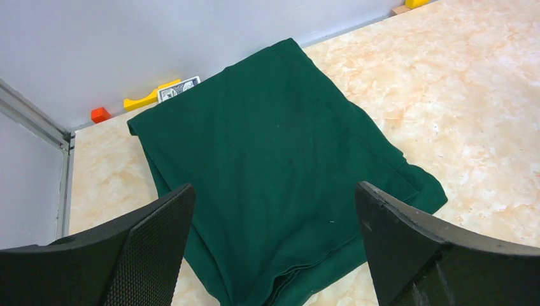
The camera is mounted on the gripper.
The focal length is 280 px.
end effector to the green cloth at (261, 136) axial	19 cm.
